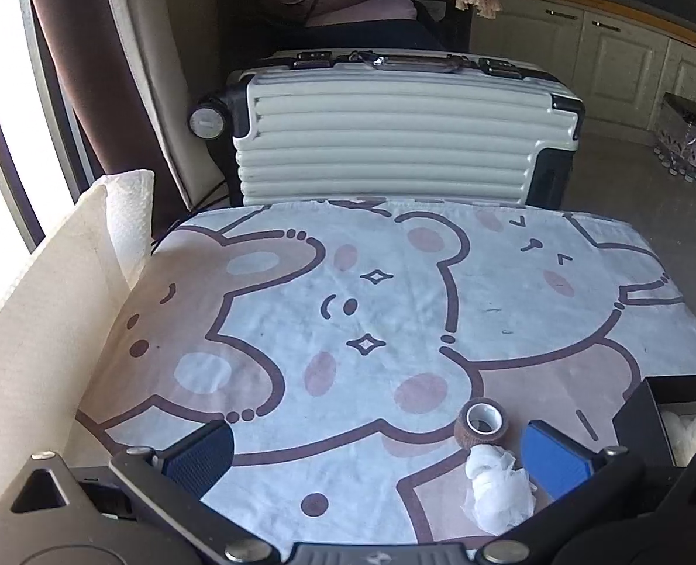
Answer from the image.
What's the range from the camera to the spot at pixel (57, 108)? 47.3 centimetres.
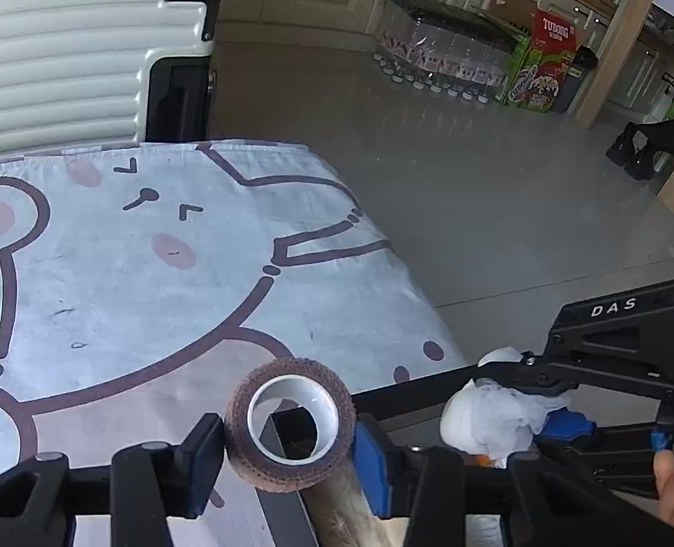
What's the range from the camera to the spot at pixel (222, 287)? 37.3 centimetres.
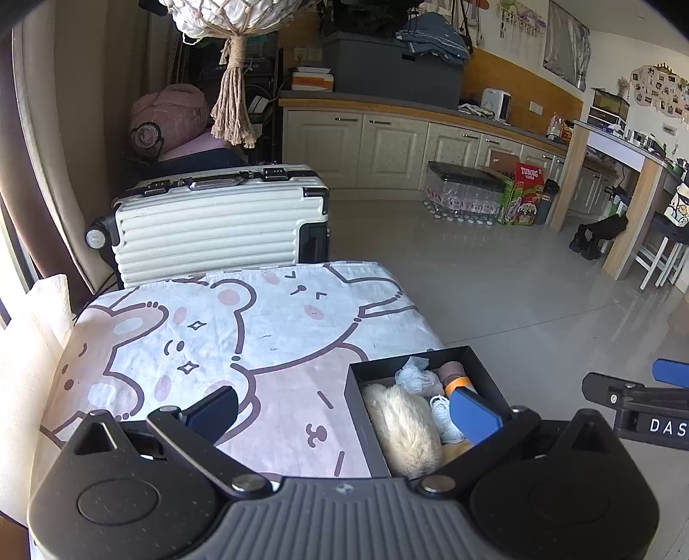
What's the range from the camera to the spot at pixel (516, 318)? 94.2 centimetres.
